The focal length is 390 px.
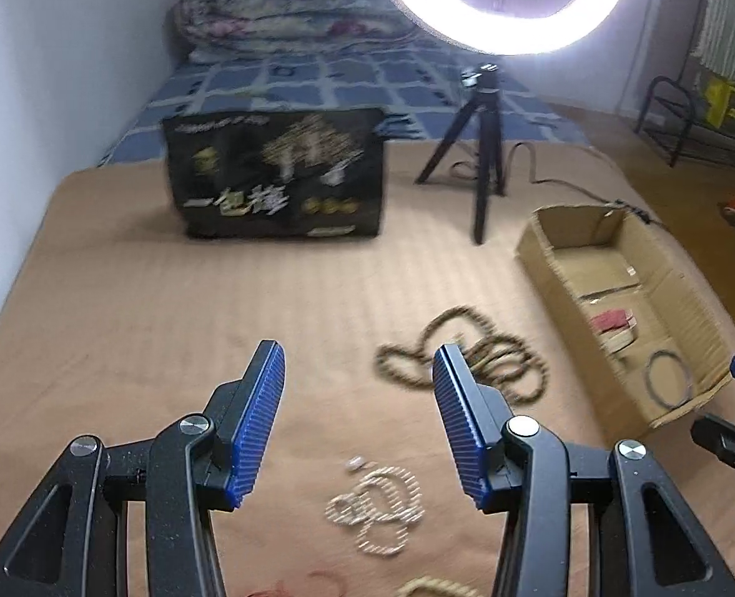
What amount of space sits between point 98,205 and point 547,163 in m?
0.714

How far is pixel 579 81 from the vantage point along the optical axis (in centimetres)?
155.5

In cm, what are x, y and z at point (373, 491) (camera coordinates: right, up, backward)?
(0.5, -14.4, -26.2)

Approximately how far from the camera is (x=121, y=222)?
1.390 ft

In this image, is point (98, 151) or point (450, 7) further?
point (98, 151)

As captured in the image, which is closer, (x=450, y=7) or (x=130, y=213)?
(x=450, y=7)

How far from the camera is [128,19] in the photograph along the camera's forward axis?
55.6cm

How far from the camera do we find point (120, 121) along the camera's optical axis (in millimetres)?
626

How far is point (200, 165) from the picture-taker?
1.173ft

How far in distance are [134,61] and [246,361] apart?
31.31 inches

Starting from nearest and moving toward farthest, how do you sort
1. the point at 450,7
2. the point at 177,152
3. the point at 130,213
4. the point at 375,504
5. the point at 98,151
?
the point at 375,504
the point at 450,7
the point at 177,152
the point at 130,213
the point at 98,151

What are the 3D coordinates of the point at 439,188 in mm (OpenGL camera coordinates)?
(101, 149, -509)

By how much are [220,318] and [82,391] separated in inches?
6.31

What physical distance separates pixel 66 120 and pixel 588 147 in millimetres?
991

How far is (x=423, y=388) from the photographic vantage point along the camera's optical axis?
0.318 m

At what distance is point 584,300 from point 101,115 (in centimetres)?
84.9

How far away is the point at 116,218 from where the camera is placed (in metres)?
0.427

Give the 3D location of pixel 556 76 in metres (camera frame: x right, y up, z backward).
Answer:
(0.973, 1.087, -1.536)

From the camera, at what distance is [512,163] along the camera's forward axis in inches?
22.42

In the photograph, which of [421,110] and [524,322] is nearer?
[524,322]

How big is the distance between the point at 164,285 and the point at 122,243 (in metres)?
0.105

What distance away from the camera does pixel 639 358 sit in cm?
32.9

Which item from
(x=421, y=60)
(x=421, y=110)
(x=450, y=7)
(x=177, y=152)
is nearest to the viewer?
(x=450, y=7)
